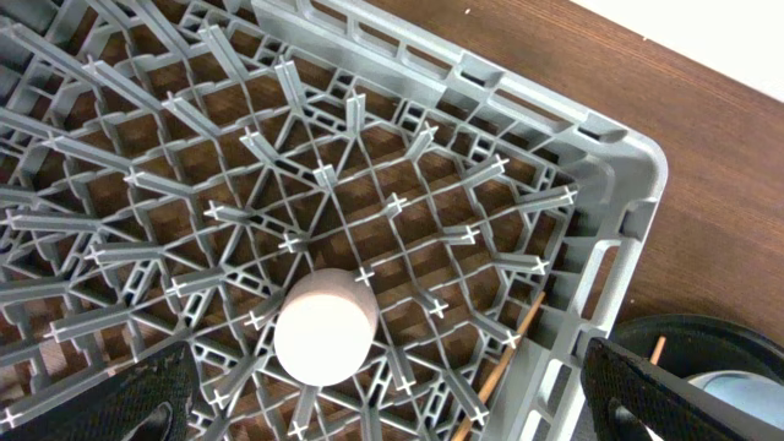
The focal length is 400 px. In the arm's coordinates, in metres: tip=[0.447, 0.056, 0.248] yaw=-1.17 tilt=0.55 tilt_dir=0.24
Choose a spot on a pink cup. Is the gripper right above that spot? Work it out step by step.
Pink cup: pixel (326, 325)
Where the gripper would land: (366, 291)
Error right in the picture ≈ -0.024 m
Error up in the picture ≈ -0.017 m
Picture right, in the arm's axes = (cos(yaw), sin(yaw)) = (cos(-1.17), sin(-1.17)) = (0.390, -0.921)
Picture up, in the arm's axes = (-sin(yaw), cos(yaw)) = (0.921, 0.390)
Move = error right · picture right + error up · picture up = -0.024 · (0.390, -0.921) + (-0.017) · (0.921, 0.390) = (-0.025, 0.015) m
Goal = tip + move = (0.447, 0.056) + (-0.025, 0.015) = (0.422, 0.071) m
Length of the move = √((-0.025)² + 0.015²) = 0.029 m
Lined up (within 0.02 m)? 0.029 ≥ 0.02, so no
